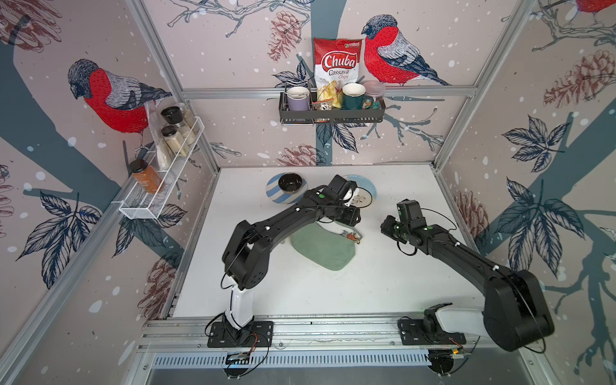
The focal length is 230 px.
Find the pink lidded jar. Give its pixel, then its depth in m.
(375, 90), 0.860 m
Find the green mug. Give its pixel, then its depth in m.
(354, 96), 0.807 m
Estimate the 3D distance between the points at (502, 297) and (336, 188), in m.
0.431
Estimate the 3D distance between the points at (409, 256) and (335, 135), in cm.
68.5
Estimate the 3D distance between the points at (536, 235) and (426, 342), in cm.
47.9
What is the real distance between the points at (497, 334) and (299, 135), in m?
0.988
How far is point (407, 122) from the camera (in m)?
1.113
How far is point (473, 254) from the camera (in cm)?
52.5
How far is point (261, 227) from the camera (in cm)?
51.7
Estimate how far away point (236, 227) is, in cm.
51.1
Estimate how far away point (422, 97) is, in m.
1.013
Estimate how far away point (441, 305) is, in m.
0.664
